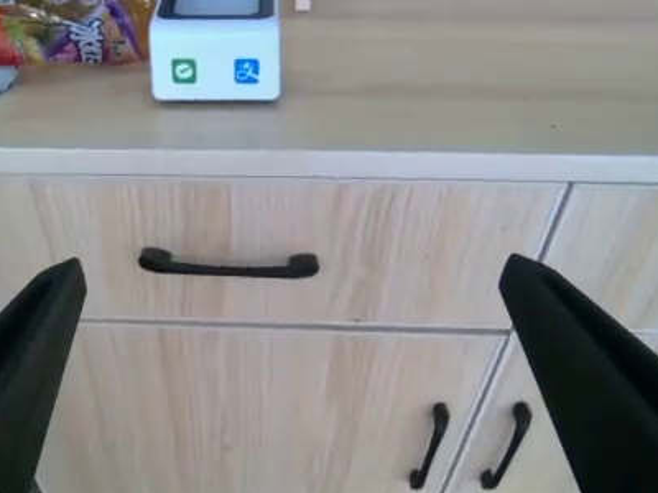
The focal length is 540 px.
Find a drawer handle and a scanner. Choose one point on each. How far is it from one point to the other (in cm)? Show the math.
Drawer handle: at (227, 267), depth ≈ 41.9 cm
Scanner: at (214, 50), depth ≈ 39.4 cm
Difference in the image plane ≈ 15.8 cm
Depth difference = 41.9 - 39.4 = 2.5 cm
Distance = √(difference in the image plane² + depth difference²) = √(15.8² + 2.5²) = 16.0 cm
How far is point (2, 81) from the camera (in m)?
0.447
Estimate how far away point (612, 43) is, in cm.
55.3
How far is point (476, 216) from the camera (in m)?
0.388
